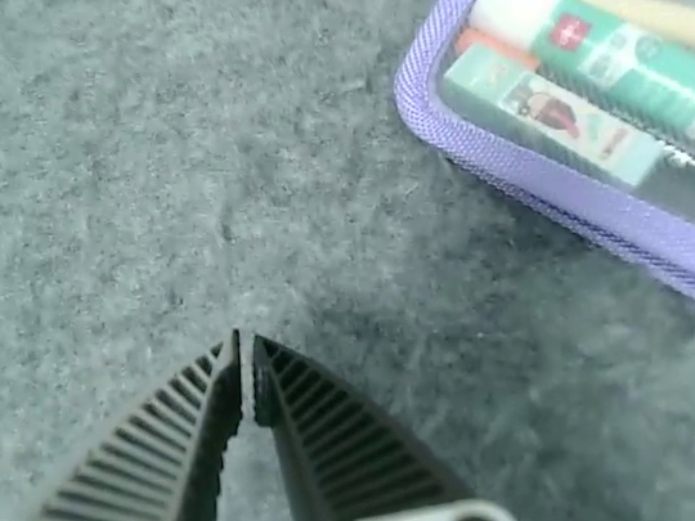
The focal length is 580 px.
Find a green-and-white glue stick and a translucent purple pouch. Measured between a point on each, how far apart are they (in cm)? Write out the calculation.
Green-and-white glue stick: at (642, 72), depth ≈ 15.7 cm
Translucent purple pouch: at (548, 72), depth ≈ 16.6 cm
Difference in the image plane ≈ 2.1 cm
Depth difference = 16.6 - 15.7 = 0.9 cm
Total distance = sqrt(difference in the image plane^2 + depth difference^2) = sqrt(2.1^2 + 0.9^2) = 2.3 cm
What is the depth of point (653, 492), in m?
0.141
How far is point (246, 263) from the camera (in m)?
0.178
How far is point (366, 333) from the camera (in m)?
0.165
